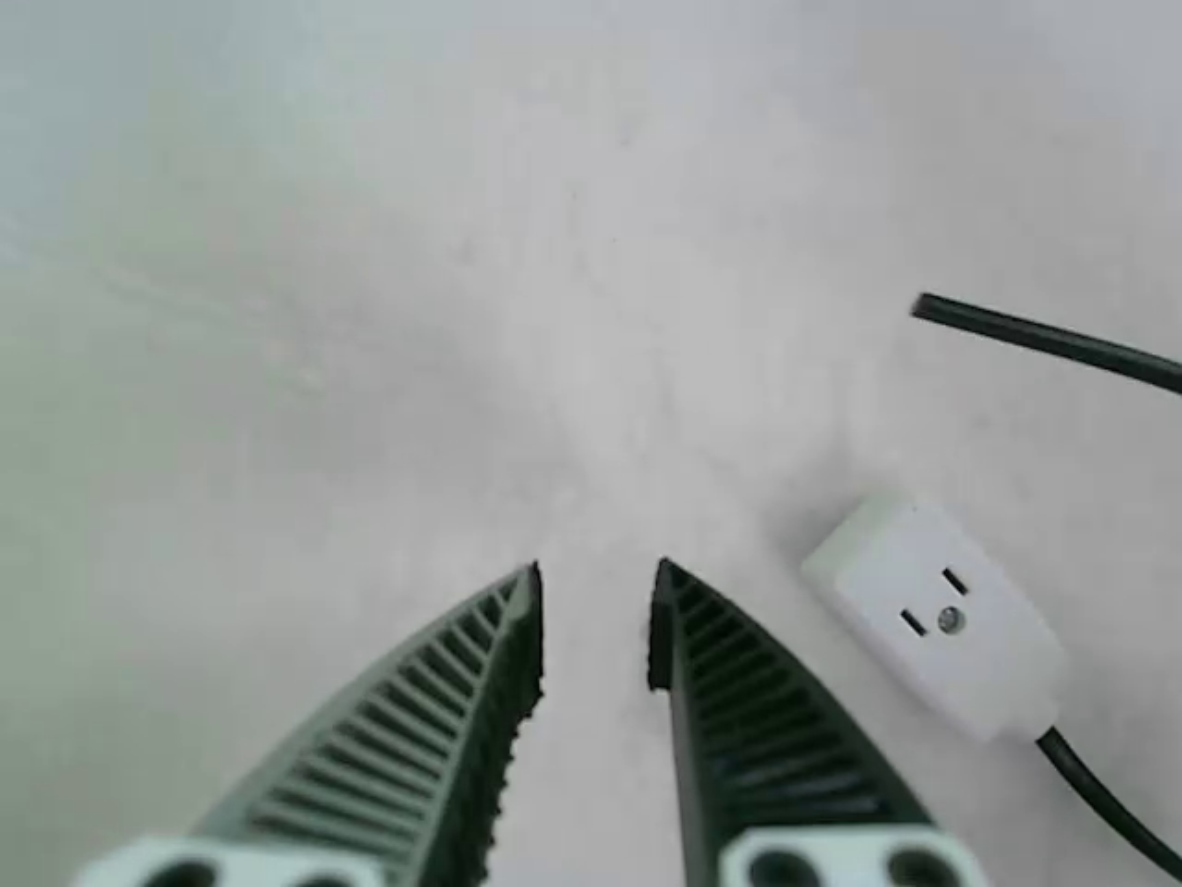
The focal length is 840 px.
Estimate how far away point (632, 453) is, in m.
0.174
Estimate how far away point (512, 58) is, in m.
0.175
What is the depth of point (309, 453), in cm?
17.3
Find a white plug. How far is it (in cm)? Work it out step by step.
Position in the image: (900, 571)
Opposite edges: (846, 520), (1051, 725)
Apparent span = √((1051 - 846)² + (725 - 520)²) = 290 px
Real span ≈ 5.6 cm
Distance from the camera = focal length · real span / apparent span = 840 · 5.6 / 290 = 16.2 cm
